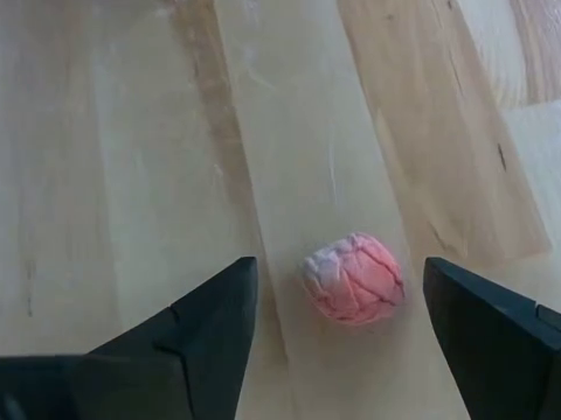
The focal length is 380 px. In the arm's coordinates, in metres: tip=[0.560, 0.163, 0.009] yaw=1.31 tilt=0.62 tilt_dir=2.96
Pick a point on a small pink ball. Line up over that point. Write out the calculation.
Small pink ball: pixel (354, 285)
Where the gripper would land: (352, 275)
Offset right in the picture ≈ 0.000 m
Offset up in the picture ≈ -0.003 m
Picture right, in the arm's axes = (cos(yaw), sin(yaw)) = (cos(1.31), sin(1.31)) = (0.258, 0.966)
Picture up, in the arm's axes = (-sin(yaw), cos(yaw)) = (-0.966, 0.258)
Move = offset right × picture right + offset up × picture up = 0.000 × (0.258, 0.966) + (-0.003) × (-0.966, 0.258) = (0.003, -0.001) m
Target = tip + move = (0.560, 0.163) + (0.003, -0.001) = (0.563, 0.162) m
Distance to move = √(0.003² + (-0.001)²) = 0.003 m
Lined up already (within 0.02 m)? 0.003 < 0.02, so yes
